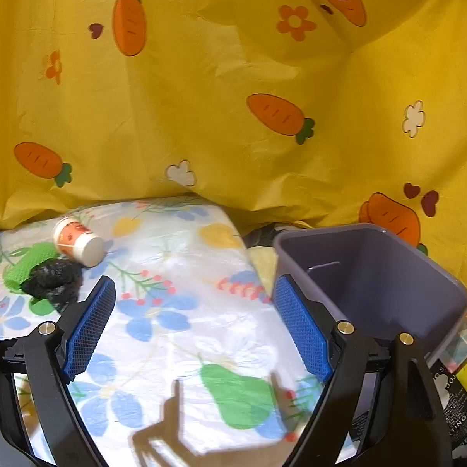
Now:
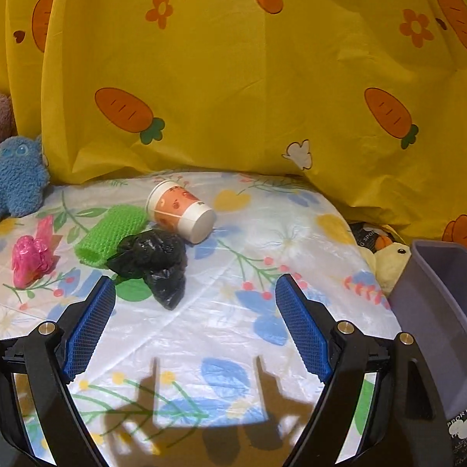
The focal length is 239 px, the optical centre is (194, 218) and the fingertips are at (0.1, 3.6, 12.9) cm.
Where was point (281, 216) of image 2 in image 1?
[165, 233]
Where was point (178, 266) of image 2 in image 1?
[70, 284]
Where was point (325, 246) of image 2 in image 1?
[205, 253]
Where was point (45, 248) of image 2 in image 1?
out of view
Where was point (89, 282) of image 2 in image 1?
[15, 305]
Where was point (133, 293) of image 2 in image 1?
[43, 309]
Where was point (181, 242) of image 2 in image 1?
[73, 266]
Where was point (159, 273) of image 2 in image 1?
[53, 291]
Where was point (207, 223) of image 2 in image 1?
[97, 249]
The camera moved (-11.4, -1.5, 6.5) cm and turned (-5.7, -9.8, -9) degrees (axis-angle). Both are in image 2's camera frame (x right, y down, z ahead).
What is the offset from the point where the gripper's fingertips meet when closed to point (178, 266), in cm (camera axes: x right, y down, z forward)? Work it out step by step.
Same point in image 1: (70, 284)
Lens distortion: too large to triangulate
Depth ~ 25.9 cm
Right of the camera = (x - centre x) * depth / focal length = (178 - 194) * 25.9 / 239 = -1.7 cm
Down from the camera = (y - centre y) * depth / focal length = (266 - 218) * 25.9 / 239 = 5.2 cm
From the fingertips = (right, down, depth) - fingertips = (-1.7, 5.2, 25.9) - (0.1, 3.6, 12.9) = (-1.8, 1.6, 13.0) cm
Would closing now pinch that exact spot? no
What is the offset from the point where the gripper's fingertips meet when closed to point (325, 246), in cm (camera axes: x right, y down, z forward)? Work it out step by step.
Same point in image 1: (205, 253)
Lens distortion: too large to triangulate
Depth ~ 29.8 cm
Right of the camera ~ 18.5 cm
Down from the camera ~ 3.8 cm
From the fingertips = (right, down, depth) - fingertips = (18.5, 3.8, 29.8) - (0.1, 3.6, 12.9) = (18.4, 0.2, 16.9) cm
Would closing now pinch that exact spot? no
